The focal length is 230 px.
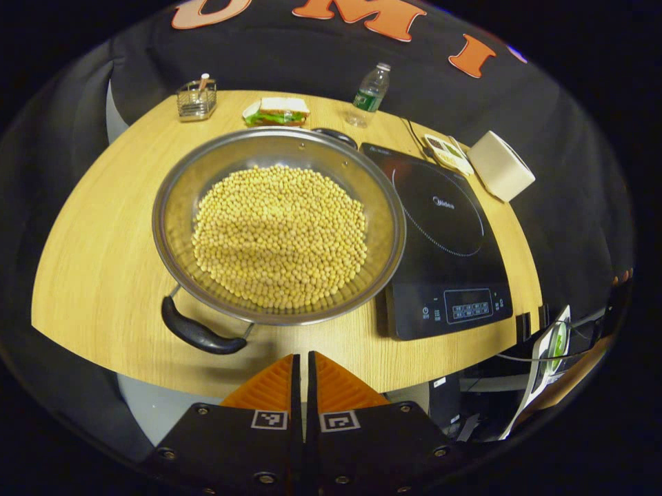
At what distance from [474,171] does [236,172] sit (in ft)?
2.11

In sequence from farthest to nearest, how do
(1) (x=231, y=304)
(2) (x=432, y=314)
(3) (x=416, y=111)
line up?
(3) (x=416, y=111) > (2) (x=432, y=314) > (1) (x=231, y=304)

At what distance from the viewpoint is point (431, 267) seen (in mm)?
243

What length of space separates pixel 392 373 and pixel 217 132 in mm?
546

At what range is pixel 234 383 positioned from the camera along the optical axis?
17.0 cm

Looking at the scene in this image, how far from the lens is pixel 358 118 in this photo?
45.7cm

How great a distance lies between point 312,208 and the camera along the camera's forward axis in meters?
0.28

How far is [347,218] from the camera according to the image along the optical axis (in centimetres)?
28.1

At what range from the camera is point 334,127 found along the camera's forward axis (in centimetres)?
45.8

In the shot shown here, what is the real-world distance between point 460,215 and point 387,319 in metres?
0.22

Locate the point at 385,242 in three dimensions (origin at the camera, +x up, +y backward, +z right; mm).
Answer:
(7, -242, 61)

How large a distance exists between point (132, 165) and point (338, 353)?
47.0 centimetres

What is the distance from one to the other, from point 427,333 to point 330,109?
64.3cm

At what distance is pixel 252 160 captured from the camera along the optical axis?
0.27 metres

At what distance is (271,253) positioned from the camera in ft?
0.77

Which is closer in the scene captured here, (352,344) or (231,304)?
(231,304)

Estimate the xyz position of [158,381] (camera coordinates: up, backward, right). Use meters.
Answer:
(-0.165, -0.138, -0.178)

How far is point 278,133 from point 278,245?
173 millimetres

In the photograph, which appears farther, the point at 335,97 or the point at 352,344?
the point at 335,97

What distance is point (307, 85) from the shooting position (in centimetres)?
53.6

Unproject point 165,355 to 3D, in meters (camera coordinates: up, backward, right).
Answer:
(-0.132, -0.157, -0.171)

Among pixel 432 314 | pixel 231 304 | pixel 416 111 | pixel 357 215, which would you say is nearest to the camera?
pixel 231 304

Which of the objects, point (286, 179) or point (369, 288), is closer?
point (369, 288)
